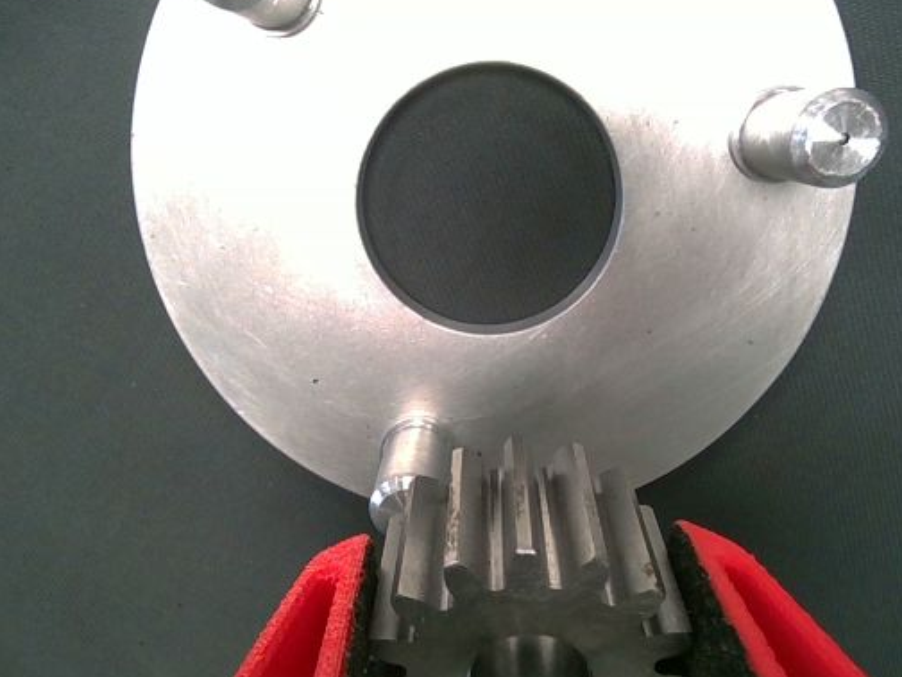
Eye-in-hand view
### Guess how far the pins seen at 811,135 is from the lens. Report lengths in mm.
98 mm

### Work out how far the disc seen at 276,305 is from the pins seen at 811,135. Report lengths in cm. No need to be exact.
10 cm

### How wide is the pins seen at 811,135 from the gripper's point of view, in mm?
14 mm

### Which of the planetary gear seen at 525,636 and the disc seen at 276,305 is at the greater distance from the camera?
The disc

